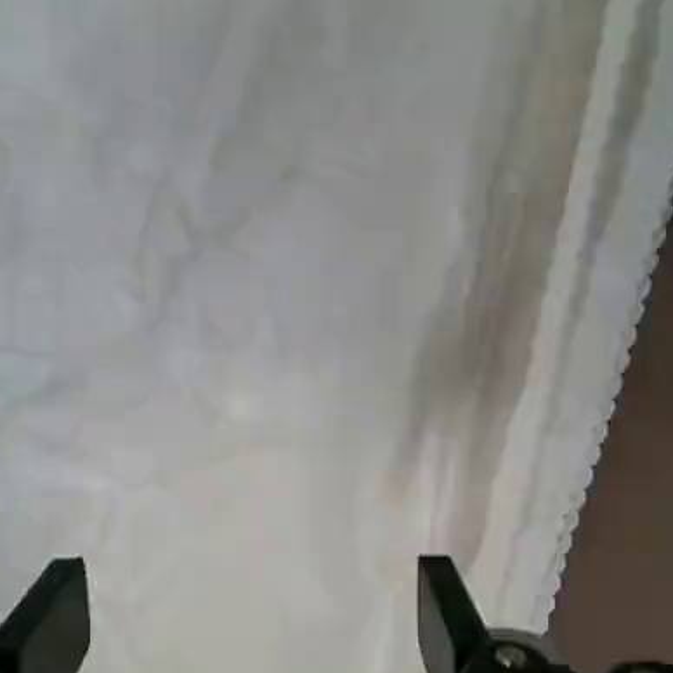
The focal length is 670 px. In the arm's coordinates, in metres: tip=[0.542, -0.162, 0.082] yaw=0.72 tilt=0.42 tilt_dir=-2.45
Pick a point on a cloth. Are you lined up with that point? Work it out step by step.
Cloth: at (228, 240)
Spot straight below the gripper: (361, 475)
Offset right in the image ≈ -0.048 m
Offset up in the image ≈ 0.078 m
Image right, in the arm's axes = (cos(yaw), sin(yaw)) = (cos(0.72), sin(0.72)) = (0.752, 0.659)
Image up, in the arm's axes = (-sin(yaw), cos(yaw)) = (-0.659, 0.752)
Move = offset right × image right + offset up × image up = -0.048 × (0.752, 0.659) + 0.078 × (-0.659, 0.752) = (-0.087, 0.027) m
Goal = tip + move = (0.542, -0.162) + (-0.087, 0.027) = (0.455, -0.135) m
Distance to move = √((-0.087)² + 0.027²) = 0.091 m
Lined up (within 0.02 m)? 0.091 ≥ 0.02, so no
